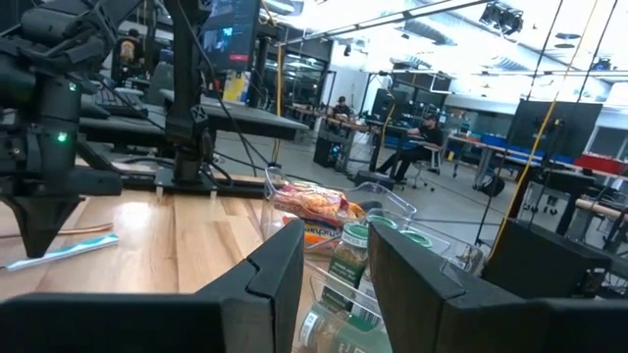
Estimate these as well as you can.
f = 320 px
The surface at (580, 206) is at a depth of 207.0 centimeters.
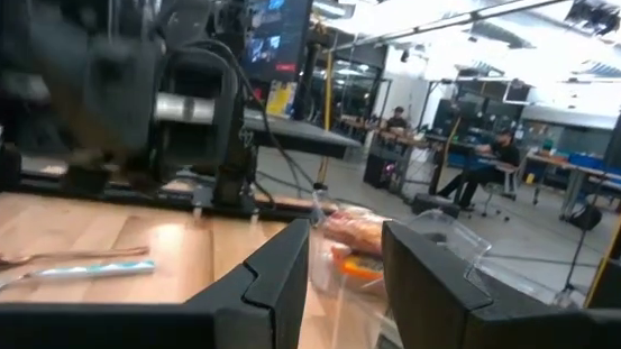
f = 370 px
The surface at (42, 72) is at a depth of 16.8 centimeters.
